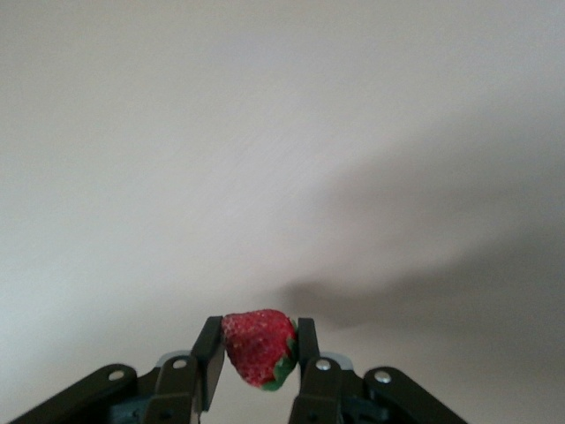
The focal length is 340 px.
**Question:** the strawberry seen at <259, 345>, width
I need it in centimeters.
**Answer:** About 2.8 centimeters across.

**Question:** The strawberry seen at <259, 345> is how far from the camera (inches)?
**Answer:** It's about 5.0 inches away.

